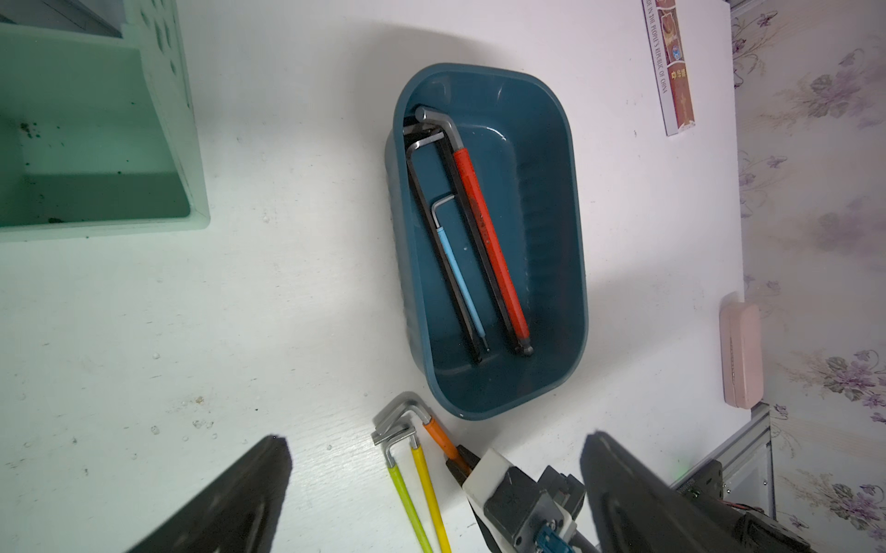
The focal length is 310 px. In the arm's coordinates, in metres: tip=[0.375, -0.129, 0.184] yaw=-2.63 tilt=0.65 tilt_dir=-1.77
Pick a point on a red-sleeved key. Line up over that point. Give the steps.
Red-sleeved key: at (489, 240)
Where the gripper would land: (341, 340)
Gap right in the picture: about 0.133 m
Gap up in the picture: about 0.080 m
Picture right, in the arm's axes = (cos(yaw), sin(yaw)) = (cos(-2.63), sin(-2.63)) = (-0.872, -0.490)
Picture up, in the arm's axes = (-sin(yaw), cos(yaw)) = (0.490, -0.872)
Move = gap right * picture right + gap up * picture up = 0.133 * (-0.872, -0.490) + 0.080 * (0.490, -0.872) = (-0.077, -0.135) m
Target = tip + move = (0.375, -0.129) + (-0.077, -0.135) = (0.298, -0.264) m
Distance to move = sqrt((-0.077)^2 + (-0.135)^2) = 0.155 m
Lined up already (within 0.02 m)? 0.155 >= 0.02, so no
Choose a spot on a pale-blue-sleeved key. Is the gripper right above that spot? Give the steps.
Pale-blue-sleeved key: at (458, 273)
Where the gripper would land: (341, 340)
Gap right in the picture: about 0.105 m
Gap up in the picture: about 0.051 m
Picture right, in the arm's axes = (cos(yaw), sin(yaw)) = (cos(-2.63), sin(-2.63)) = (-0.872, -0.490)
Picture up, in the arm's axes = (-sin(yaw), cos(yaw)) = (0.490, -0.872)
Move = gap right * picture right + gap up * picture up = 0.105 * (-0.872, -0.490) + 0.051 * (0.490, -0.872) = (-0.067, -0.096) m
Target = tip + move = (0.375, -0.129) + (-0.067, -0.096) = (0.308, -0.225) m
Distance to move = sqrt((-0.067)^2 + (-0.096)^2) = 0.117 m
Lined up (within 0.02 m)? 0.117 >= 0.02, so no
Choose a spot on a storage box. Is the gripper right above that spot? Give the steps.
Storage box: at (570, 215)
Where the gripper would land: (341, 340)
Gap right in the picture: about 0.196 m
Gap up in the picture: about 0.100 m
Picture right, in the arm's axes = (cos(yaw), sin(yaw)) = (cos(-2.63), sin(-2.63)) = (-0.872, -0.490)
Picture up, in the arm's axes = (-sin(yaw), cos(yaw)) = (0.490, -0.872)
Move = gap right * picture right + gap up * picture up = 0.196 * (-0.872, -0.490) + 0.100 * (0.490, -0.872) = (-0.122, -0.183) m
Target = tip + move = (0.375, -0.129) + (-0.122, -0.183) = (0.253, -0.312) m
Distance to move = sqrt((-0.122)^2 + (-0.183)^2) = 0.220 m
Lined up (within 0.02 m)? 0.220 >= 0.02, so no
